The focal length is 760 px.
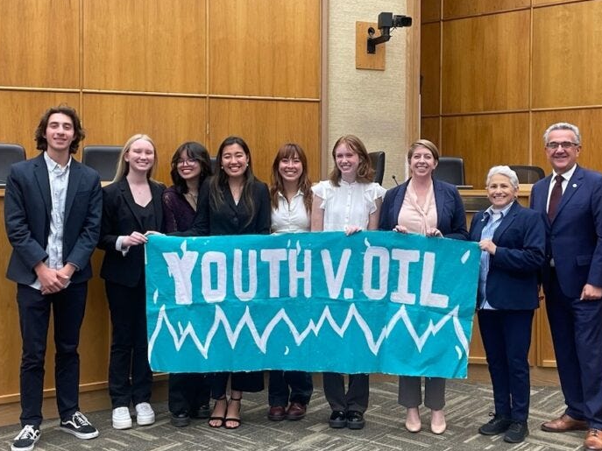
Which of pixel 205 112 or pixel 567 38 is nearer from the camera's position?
pixel 205 112

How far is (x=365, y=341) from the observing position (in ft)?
11.2

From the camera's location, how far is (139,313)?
354 centimetres

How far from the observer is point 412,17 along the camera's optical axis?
6503 millimetres

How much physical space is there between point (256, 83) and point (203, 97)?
0.45 metres

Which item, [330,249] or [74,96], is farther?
[74,96]

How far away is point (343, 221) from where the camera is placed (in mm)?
3464

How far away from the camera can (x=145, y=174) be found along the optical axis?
353 cm

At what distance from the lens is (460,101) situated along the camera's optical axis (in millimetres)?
8626

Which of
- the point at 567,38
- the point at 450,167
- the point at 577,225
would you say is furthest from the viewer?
the point at 567,38

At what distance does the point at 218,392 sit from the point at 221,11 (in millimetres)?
3653

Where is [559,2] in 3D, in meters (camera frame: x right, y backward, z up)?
(2.63, -7.63, 2.28)

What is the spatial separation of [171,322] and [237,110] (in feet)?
10.4

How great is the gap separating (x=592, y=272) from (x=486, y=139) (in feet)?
18.0

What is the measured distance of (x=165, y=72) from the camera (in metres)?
6.07

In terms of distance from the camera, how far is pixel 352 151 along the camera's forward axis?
3409 millimetres

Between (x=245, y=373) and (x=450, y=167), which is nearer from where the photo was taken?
(x=245, y=373)

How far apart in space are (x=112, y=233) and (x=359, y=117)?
3.42m

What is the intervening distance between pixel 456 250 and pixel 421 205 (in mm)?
266

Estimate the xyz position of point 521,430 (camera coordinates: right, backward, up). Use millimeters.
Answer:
(961, -3259, -892)

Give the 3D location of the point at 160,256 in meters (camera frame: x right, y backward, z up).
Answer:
(-0.62, -3.39, -0.14)

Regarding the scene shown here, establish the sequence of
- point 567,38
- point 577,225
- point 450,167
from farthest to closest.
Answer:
point 567,38
point 450,167
point 577,225

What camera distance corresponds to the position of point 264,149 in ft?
20.9
